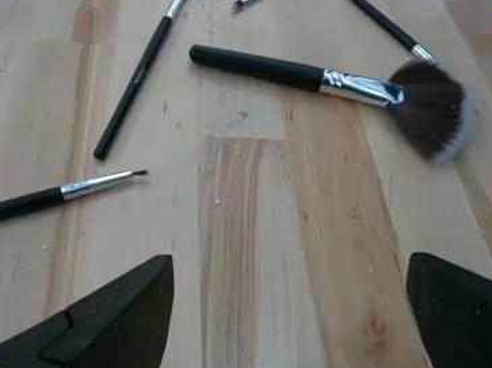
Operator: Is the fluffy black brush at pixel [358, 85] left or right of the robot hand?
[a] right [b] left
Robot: a
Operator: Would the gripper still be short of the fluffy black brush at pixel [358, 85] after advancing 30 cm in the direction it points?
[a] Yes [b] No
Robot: b
